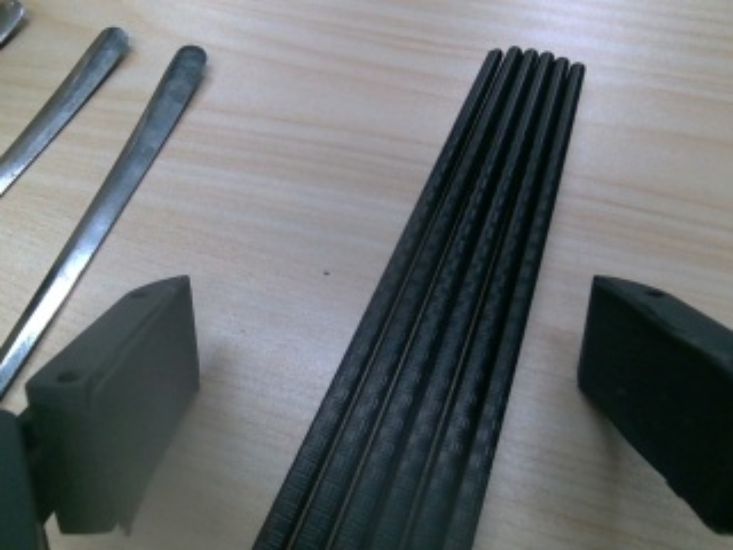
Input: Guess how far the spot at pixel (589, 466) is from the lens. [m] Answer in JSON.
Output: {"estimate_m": 0.10}
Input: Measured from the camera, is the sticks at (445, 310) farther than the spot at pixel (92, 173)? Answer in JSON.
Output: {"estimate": false}
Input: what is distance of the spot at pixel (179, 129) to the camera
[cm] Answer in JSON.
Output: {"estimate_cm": 13}
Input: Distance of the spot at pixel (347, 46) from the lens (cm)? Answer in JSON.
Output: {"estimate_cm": 15}
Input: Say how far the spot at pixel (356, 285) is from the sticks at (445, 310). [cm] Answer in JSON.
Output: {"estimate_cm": 2}
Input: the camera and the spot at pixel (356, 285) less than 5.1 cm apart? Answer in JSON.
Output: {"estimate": false}
